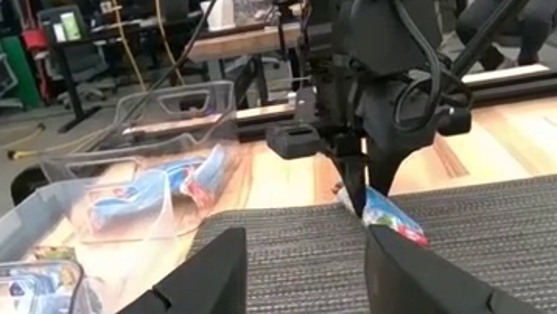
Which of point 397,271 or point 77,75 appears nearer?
point 397,271

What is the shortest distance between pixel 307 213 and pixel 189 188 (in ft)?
0.45

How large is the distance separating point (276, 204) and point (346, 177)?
0.359 ft

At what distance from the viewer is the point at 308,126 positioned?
433 mm

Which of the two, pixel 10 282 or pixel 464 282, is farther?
pixel 10 282

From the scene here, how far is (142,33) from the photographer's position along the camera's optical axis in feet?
11.94

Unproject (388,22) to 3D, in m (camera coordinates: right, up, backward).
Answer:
(0.075, 0.092, -0.348)

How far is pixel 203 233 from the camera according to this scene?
0.51 meters

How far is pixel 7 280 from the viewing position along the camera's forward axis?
0.35 metres

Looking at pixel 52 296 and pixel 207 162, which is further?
pixel 207 162

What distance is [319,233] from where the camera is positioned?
1.553 feet

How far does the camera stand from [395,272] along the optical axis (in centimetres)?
8.6

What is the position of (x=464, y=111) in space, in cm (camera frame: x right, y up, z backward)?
(17.4, 4.3, -47.9)

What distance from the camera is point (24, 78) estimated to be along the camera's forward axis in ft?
13.75

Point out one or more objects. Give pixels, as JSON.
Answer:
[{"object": "bar", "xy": [394, 215]}]

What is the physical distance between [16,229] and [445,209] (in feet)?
1.39

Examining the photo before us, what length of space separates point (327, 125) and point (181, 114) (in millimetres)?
335

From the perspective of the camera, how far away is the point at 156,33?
3.63m
